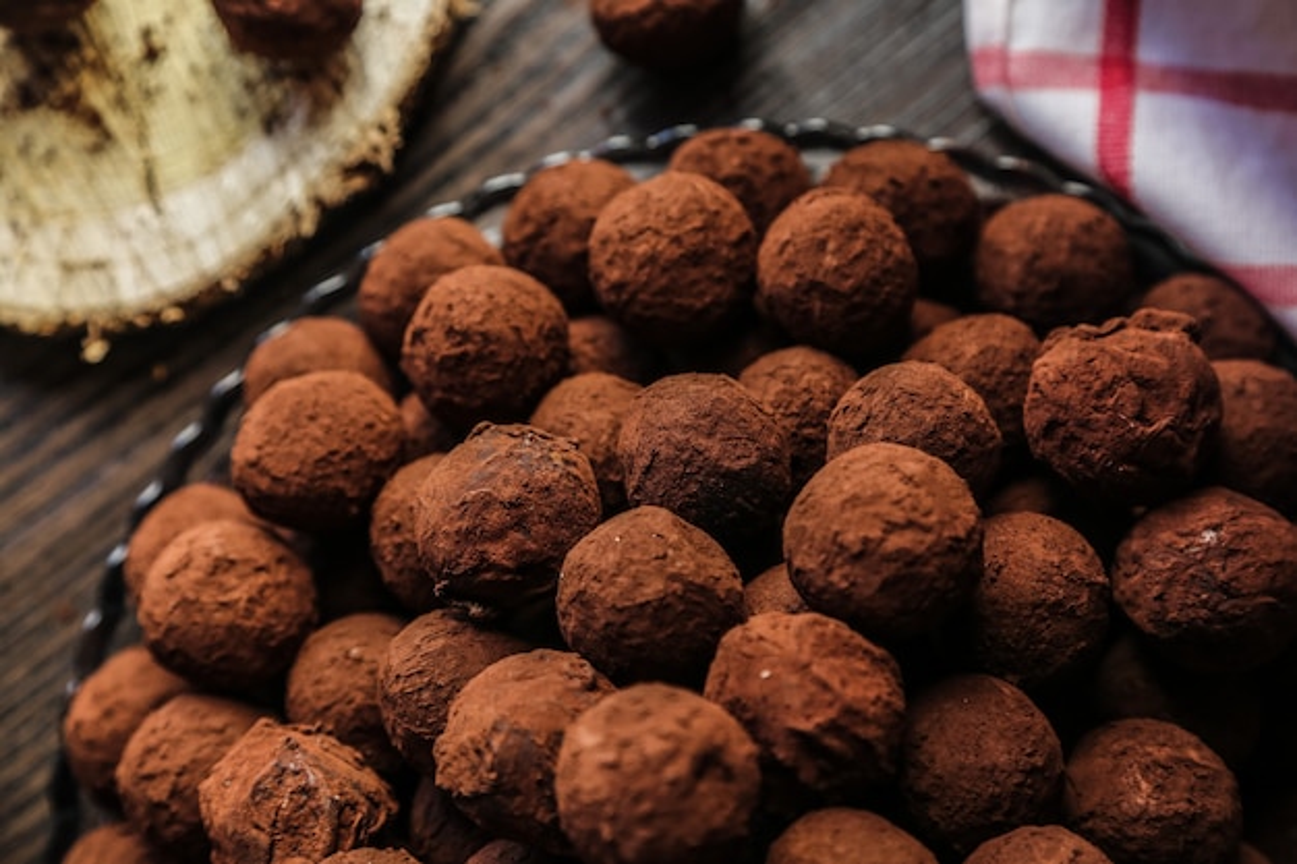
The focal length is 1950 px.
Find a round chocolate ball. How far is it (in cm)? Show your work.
Location: (514, 742)
Endpoints: (487, 829), (545, 649)
Size in the image = √((545 - 487)² + (829 - 649)²) = 189 px
True size ≈ 2.5 cm
Depth = focal length × true size / size in the image = 1950 × 2.5 / 189 = 25.8 cm
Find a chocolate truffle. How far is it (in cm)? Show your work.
Location: (1123, 407)
Endpoints: (1028, 442), (1215, 373)
Size in the image = √((1215 - 1028)² + (442 - 373)²) = 199 px
True size ≈ 2.9 cm
Depth = focal length × true size / size in the image = 1950 × 2.9 / 199 = 28.4 cm
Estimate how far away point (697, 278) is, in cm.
30.6
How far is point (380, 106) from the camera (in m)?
0.37
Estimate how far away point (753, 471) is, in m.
0.28
